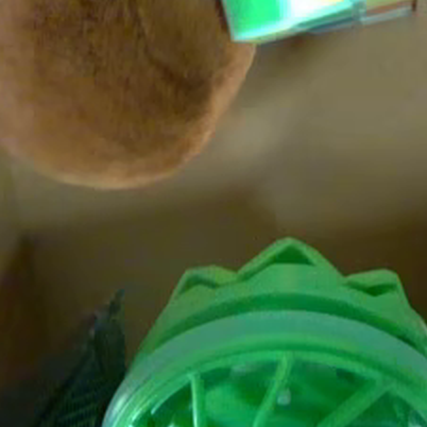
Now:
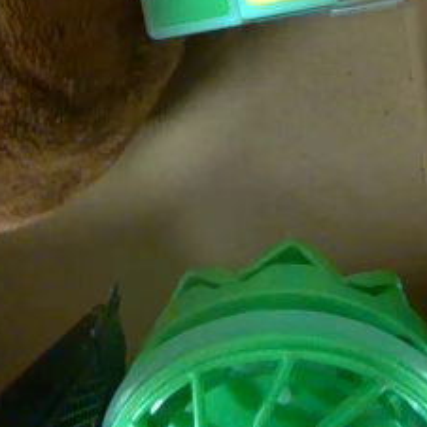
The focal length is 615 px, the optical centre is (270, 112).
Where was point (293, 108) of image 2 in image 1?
[342, 95]
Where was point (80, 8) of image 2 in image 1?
[190, 22]
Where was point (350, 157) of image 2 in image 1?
[388, 129]
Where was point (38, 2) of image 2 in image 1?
[166, 19]
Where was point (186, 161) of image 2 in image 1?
[265, 142]
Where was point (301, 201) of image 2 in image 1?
[354, 165]
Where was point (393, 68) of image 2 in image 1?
[415, 59]
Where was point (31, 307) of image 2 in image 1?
[157, 262]
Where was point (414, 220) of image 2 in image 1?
out of view
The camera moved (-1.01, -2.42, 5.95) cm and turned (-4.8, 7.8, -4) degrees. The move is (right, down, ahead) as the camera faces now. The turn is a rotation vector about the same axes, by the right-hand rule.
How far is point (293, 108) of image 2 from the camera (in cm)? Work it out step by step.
Same point in image 1: (342, 95)
Lens distortion: small
With the camera's turn undone = (342, 95) rotated by (4.8, -7.8, 4) degrees = (261, 46)
Shift in y = 46 - 108 = -62 px
Pixels from centre = 46 - 112 = -66 px
Depth = (focal length · move down - pixels from centre · move ahead) / shift = (615 · (-2.42) - (-66) · 5.95) / (-62) = (-1488.3 - (-392.7)) / (-62) = -1095.6 / (-62) = 17.7 cm
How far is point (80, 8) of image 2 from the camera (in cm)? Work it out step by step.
Same point in image 1: (190, 22)
Lens distortion: small
With the camera's turn undone = (190, 22) rotated by (4.8, -7.8, 4) degrees = (109, -43)
Shift in y = -43 - 8 = -51 px
Pixels from centre = -43 - 112 = -155 px
Depth = (focal length · move down - pixels from centre · move ahead) / shift = (615 · (-2.42) - (-155) · 5.95) / (-51) = (-1488.3 - (-922.25)) / (-51) = -566.05 / (-51) = 11.1 cm
